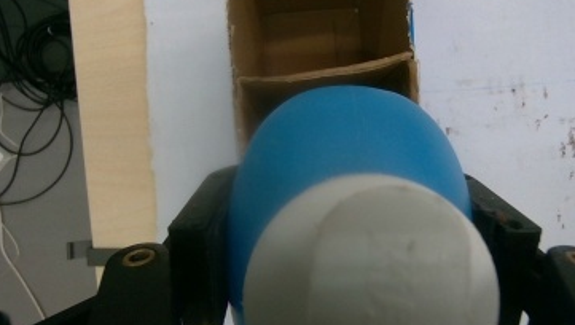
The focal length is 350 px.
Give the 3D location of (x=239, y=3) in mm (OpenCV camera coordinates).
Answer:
(-29, -97, 213)

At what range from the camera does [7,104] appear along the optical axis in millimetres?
972

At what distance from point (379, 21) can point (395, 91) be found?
0.320ft

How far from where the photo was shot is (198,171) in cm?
35.3

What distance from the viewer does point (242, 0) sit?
0.22 metres

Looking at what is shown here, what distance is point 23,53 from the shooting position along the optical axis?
0.93m

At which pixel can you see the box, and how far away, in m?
[324,37], 0.335 m

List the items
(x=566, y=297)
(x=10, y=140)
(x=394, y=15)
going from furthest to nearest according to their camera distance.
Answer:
(x=10, y=140) → (x=394, y=15) → (x=566, y=297)

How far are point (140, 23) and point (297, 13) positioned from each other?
0.16 metres

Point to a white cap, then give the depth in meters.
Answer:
(371, 266), 0.054 meters

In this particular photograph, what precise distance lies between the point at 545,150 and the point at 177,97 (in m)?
0.37

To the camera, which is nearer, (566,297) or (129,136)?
(566,297)

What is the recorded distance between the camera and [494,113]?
0.34 m

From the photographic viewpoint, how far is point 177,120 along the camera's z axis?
35.4cm

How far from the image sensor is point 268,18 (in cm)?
33.3

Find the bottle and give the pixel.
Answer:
[348,147]

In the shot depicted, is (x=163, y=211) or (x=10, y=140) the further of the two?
(x=10, y=140)

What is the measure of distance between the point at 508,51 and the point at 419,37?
90mm

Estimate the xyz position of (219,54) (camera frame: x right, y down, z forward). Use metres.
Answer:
(-0.068, -0.107, 0.349)

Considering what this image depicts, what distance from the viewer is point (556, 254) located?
65 millimetres
